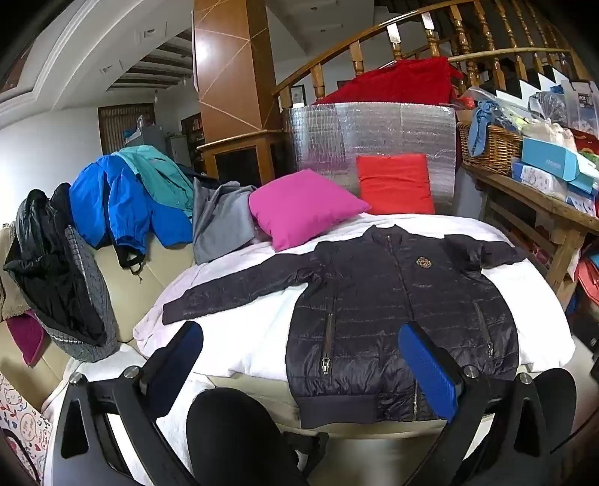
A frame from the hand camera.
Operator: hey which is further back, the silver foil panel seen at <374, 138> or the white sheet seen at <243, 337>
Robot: the silver foil panel
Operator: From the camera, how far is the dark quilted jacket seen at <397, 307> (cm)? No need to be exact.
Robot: 45 centimeters
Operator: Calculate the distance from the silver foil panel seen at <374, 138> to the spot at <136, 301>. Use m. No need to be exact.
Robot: 1.32 meters
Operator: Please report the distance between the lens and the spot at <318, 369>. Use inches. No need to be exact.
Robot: 15 inches
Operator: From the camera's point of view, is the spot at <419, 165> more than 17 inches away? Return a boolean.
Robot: true
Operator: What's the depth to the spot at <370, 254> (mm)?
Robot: 659 millimeters
